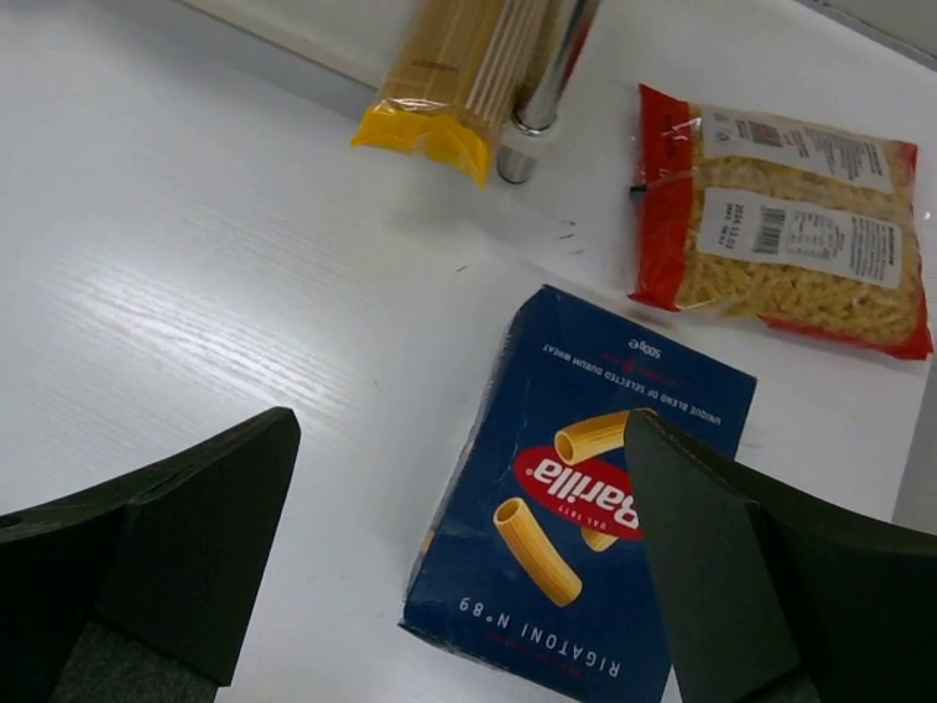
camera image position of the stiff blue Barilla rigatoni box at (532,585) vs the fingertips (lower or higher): lower
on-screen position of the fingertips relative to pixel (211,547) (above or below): above
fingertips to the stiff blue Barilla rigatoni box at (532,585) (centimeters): 18.3
